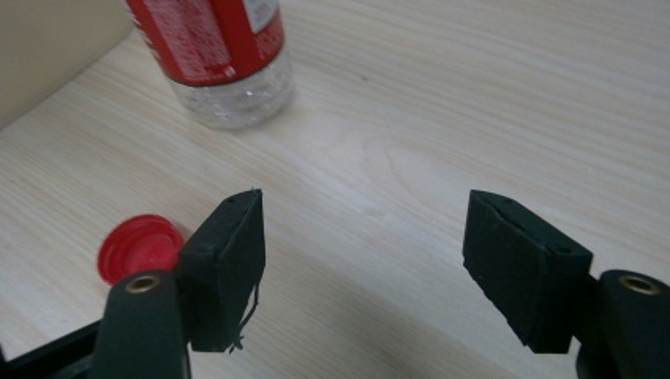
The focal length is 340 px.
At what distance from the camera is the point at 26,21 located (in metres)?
0.178

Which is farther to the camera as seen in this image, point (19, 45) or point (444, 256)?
point (19, 45)

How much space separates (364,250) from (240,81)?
0.308 feet

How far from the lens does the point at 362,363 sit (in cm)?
12.7

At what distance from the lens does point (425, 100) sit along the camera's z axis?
0.636 feet

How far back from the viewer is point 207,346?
70mm

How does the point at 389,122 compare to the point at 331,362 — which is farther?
the point at 389,122

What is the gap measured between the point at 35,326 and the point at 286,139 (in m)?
0.132

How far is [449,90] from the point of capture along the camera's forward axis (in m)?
0.197

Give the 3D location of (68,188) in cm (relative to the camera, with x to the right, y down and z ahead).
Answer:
(-13.1, 0.0, 16.8)

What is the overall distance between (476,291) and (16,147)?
0.240 metres

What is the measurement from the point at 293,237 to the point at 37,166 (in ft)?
0.461

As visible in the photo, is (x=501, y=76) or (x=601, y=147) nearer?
(x=601, y=147)

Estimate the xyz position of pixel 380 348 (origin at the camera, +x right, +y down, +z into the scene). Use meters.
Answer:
(0.017, 0.060, 0.130)

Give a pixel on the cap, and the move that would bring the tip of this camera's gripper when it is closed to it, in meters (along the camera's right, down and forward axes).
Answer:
[136,247], offset (-0.094, 0.019, 0.035)

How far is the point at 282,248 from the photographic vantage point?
0.150m

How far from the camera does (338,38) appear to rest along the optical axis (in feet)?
0.731

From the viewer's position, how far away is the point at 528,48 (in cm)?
21.5
